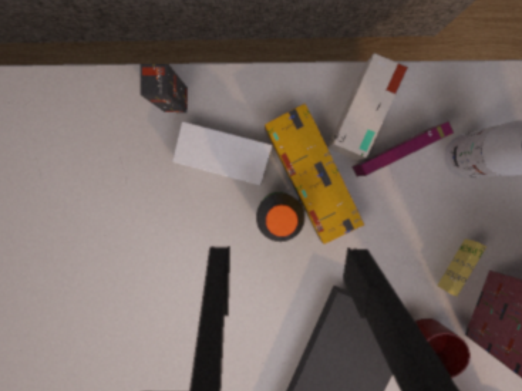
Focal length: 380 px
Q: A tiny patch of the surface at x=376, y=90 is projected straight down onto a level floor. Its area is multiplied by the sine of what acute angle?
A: 90 deg
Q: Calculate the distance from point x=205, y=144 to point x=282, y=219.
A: 6.0 inches
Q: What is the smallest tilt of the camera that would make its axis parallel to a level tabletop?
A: 88 deg
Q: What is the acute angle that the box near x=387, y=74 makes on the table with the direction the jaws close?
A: 68 deg
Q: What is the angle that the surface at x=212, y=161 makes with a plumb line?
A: 90 deg
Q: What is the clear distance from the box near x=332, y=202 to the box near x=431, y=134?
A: 0.9 inches
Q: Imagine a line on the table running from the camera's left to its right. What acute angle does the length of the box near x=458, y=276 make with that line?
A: 63 deg
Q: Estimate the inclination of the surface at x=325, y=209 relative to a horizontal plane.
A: 0 deg
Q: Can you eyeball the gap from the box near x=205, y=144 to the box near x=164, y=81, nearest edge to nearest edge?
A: 0.6 inches
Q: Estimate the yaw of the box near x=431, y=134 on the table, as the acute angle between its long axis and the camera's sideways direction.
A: 27 deg
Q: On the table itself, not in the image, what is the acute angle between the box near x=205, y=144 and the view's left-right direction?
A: 15 deg
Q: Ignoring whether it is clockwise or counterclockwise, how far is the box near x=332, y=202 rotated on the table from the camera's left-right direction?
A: 63 deg
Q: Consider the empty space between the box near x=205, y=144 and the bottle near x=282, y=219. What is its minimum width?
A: 0.6 inches
